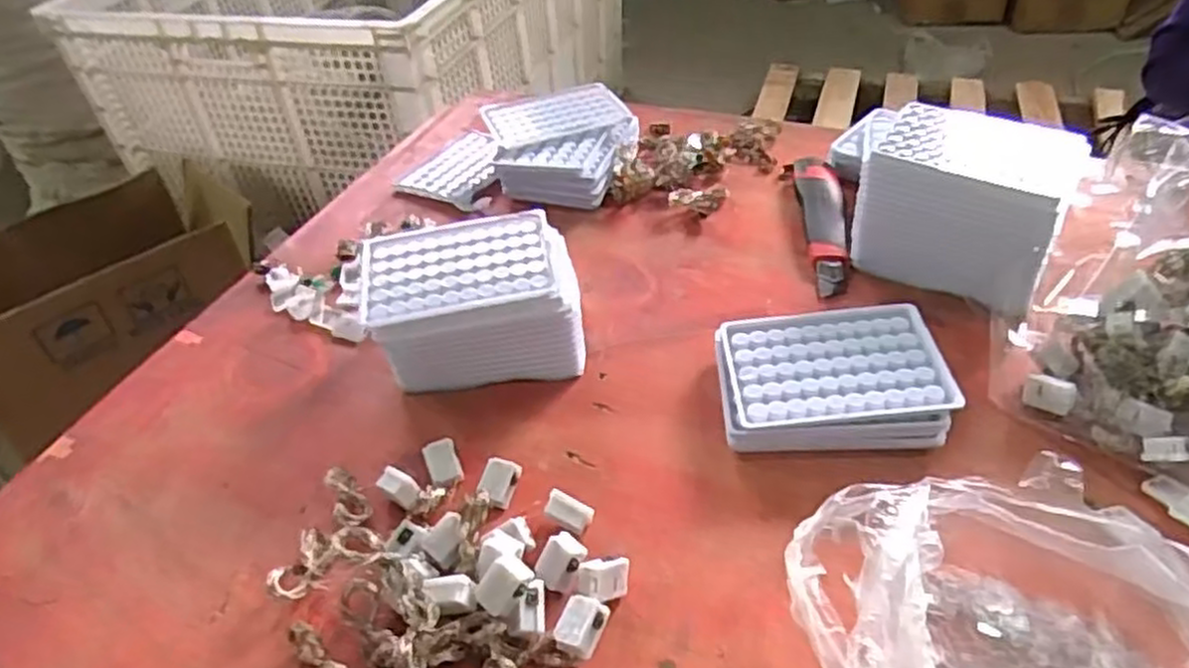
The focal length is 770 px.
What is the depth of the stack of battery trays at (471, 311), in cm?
54.1
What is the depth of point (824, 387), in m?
0.48
